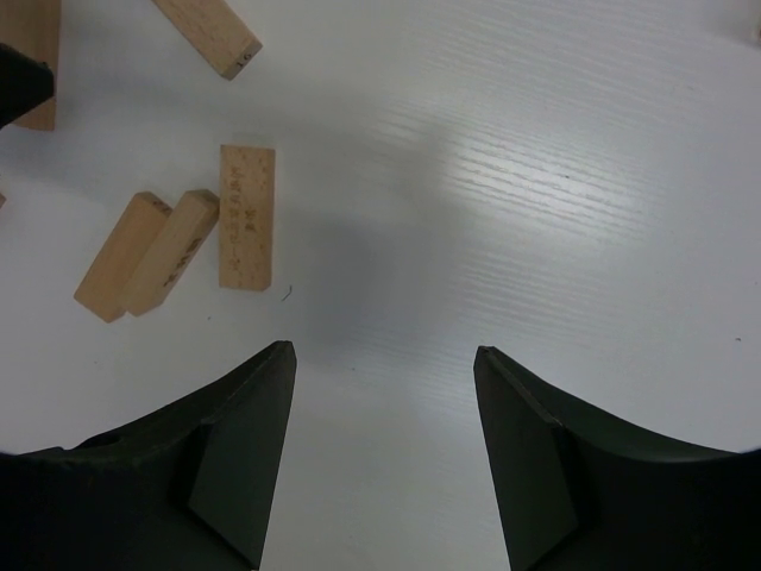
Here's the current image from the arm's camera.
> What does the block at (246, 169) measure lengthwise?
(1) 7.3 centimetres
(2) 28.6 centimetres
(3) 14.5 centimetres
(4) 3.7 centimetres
(1) 7.3 centimetres
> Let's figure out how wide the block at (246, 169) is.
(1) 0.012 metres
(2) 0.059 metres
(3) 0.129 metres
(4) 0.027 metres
(4) 0.027 metres
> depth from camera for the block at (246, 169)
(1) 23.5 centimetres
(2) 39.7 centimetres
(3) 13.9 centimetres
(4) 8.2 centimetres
(1) 23.5 centimetres
